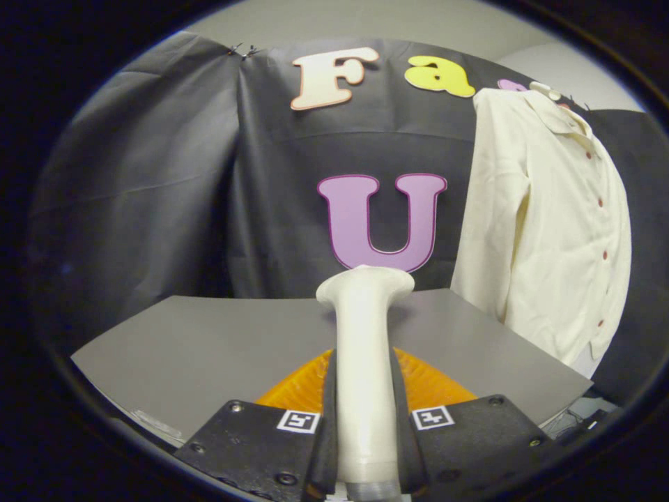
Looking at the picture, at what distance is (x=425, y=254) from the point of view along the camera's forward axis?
54.9cm

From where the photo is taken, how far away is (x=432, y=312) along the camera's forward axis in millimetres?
255

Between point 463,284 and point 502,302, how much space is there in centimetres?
8.3

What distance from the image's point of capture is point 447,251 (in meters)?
0.547

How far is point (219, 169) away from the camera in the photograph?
1.499 feet

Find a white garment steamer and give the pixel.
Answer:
[366, 348]

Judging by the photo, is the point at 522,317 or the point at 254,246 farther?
the point at 254,246

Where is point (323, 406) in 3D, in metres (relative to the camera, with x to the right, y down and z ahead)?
(-0.008, 0.077, 0.077)

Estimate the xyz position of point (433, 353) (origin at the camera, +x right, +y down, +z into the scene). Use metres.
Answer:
(0.084, 0.103, 0.166)

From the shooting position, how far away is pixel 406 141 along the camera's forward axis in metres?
0.514

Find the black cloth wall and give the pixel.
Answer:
(145, 196)

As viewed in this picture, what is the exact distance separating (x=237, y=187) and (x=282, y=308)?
0.383 metres

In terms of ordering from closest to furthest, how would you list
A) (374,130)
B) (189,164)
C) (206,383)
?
(206,383) → (189,164) → (374,130)

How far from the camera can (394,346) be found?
18.9cm

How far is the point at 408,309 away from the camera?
0.274 metres

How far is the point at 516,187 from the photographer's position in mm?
177

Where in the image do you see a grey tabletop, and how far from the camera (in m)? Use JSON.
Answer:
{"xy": [208, 341], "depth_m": 0.204}

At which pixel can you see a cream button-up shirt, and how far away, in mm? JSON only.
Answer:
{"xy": [543, 223], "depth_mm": 179}

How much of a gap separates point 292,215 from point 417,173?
350 mm

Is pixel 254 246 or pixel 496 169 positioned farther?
pixel 254 246

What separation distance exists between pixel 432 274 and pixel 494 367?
463 mm
